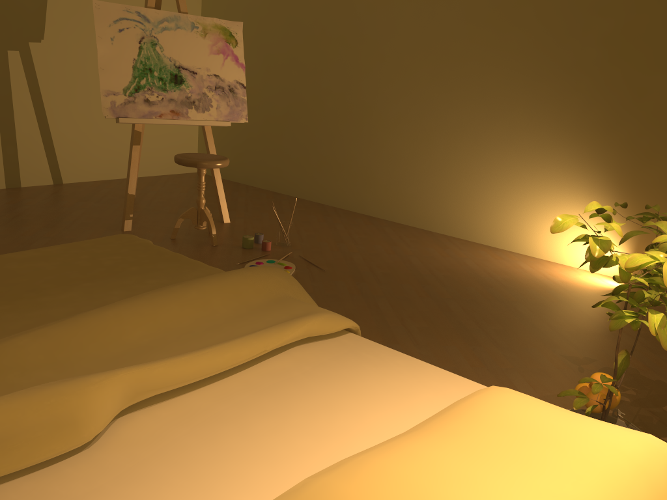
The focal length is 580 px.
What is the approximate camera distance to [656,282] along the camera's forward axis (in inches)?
50.3

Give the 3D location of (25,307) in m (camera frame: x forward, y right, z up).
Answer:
(1.59, -0.85, -0.16)

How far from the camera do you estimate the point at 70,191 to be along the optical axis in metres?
4.87

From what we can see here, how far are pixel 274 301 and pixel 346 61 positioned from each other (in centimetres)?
357

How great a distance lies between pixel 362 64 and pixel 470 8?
1.00 metres

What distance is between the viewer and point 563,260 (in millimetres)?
4085

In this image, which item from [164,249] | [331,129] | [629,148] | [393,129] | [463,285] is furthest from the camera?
[331,129]

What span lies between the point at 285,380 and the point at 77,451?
49 cm

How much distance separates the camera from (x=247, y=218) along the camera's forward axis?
14.9 feet

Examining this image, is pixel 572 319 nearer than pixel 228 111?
Yes

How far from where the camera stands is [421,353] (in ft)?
8.22

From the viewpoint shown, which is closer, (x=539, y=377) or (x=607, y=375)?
(x=607, y=375)

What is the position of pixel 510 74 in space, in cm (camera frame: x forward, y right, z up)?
(409, 125, 124)

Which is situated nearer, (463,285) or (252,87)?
(463,285)

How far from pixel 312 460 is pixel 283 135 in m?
4.60

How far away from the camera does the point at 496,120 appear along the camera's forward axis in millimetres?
4204

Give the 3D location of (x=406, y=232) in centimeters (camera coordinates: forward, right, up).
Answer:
(456, 57, 14)

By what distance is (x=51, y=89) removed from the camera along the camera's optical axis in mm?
4844

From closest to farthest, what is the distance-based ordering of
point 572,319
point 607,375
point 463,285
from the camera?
point 607,375, point 572,319, point 463,285

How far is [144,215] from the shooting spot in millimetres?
4312

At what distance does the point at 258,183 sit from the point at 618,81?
3.33 meters

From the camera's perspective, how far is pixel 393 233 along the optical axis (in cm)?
450

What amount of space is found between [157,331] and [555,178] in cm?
330
